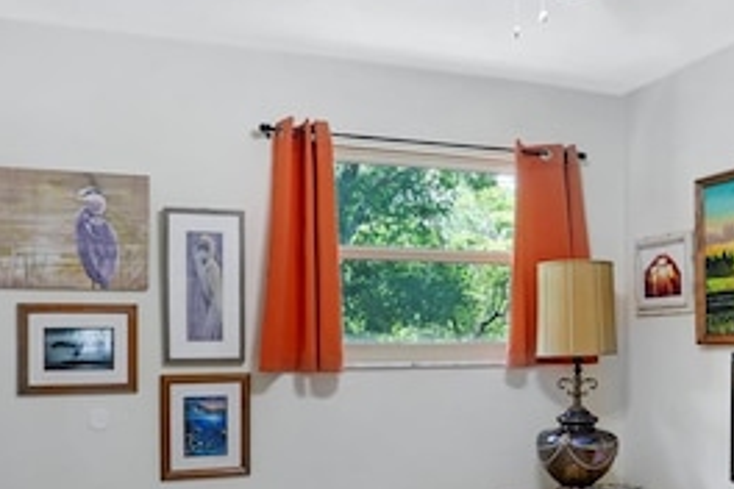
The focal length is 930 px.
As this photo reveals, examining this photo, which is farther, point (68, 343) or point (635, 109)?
point (635, 109)

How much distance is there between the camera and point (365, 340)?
13.7ft

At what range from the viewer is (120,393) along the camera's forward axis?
3.82 metres

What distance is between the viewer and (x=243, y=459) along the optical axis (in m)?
3.90

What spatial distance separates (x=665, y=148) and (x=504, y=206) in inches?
31.6

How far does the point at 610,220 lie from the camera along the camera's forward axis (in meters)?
4.50

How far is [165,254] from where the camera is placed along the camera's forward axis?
3920 millimetres

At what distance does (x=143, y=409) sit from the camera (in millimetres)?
3835

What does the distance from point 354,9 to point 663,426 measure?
226 cm

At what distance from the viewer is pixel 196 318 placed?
3903mm

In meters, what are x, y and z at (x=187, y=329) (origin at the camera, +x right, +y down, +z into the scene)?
(-0.71, 0.35, 3.89)

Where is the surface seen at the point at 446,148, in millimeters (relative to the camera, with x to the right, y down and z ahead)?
(376, -432, 4311)

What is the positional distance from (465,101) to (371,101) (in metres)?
0.45

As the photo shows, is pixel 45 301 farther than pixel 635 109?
No

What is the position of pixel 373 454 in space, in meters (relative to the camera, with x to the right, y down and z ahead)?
(0.04, 0.93, 4.07)

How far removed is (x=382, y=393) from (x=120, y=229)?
4.16ft

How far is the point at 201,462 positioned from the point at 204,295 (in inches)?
26.8

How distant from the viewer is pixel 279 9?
3.64m

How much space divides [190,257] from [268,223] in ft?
1.15

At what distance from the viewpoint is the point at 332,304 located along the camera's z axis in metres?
3.95
